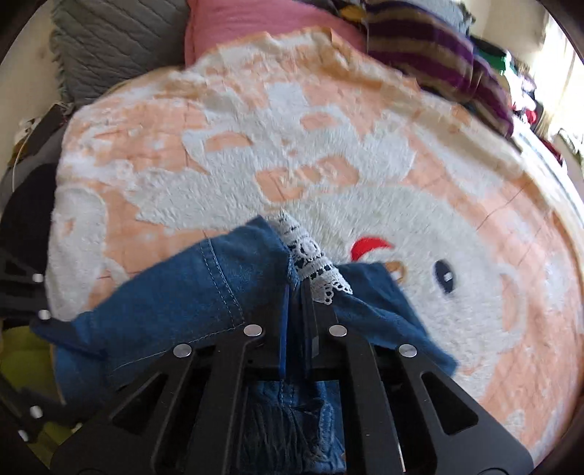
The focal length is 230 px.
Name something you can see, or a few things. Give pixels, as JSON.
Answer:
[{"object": "lace-trimmed hem", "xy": [310, 263]}]

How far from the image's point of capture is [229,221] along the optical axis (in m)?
0.181

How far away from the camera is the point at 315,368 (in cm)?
6.3

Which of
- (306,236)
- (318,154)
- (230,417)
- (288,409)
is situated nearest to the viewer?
(230,417)

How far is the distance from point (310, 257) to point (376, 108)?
1.068ft

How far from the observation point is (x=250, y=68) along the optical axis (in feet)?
1.162

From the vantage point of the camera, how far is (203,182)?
202mm

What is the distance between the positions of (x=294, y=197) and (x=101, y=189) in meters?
0.221

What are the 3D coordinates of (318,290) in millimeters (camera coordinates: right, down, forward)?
(15, 32, 124)

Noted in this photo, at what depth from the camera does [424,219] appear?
201 mm

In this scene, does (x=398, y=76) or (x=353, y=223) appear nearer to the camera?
(x=353, y=223)

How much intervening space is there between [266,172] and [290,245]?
11.1cm

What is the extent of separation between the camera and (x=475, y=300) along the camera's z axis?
15.5cm

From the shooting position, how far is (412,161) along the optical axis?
25.2 centimetres

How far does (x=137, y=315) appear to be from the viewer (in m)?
0.100

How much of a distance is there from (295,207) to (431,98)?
43.5 cm

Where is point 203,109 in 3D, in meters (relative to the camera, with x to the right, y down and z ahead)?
(-0.134, -0.187, 0.286)

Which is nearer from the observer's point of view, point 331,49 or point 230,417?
point 230,417
